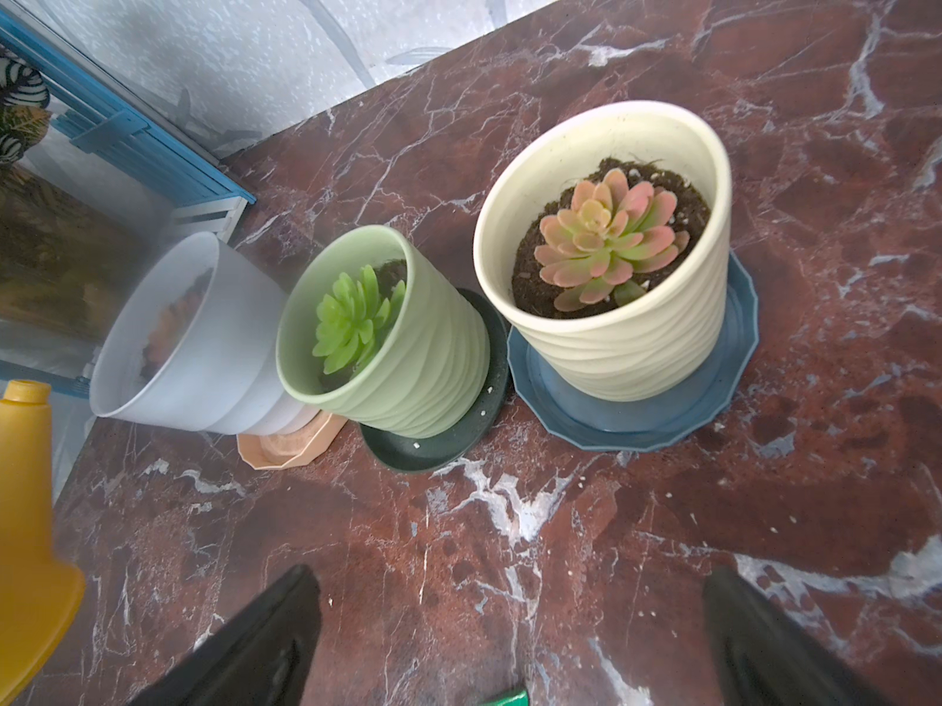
How far is the succulent located at (610, 239) displaced sideways from the gripper fingers in mm? Format: JSON Positive means right.
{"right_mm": 41}
Question for the scene: gripper goes 50 millimeters ahead in its facing direction — is the blue saucer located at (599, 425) still beyond it? Format: JSON
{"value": true}
Along the gripper's axis, how far is the succulent located at (610, 239) ahead of the jaws in mm? Format: JSON
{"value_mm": 106}
Looking at the image, is the blue saucer situated on the gripper's left or right? Format: JSON
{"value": "right"}
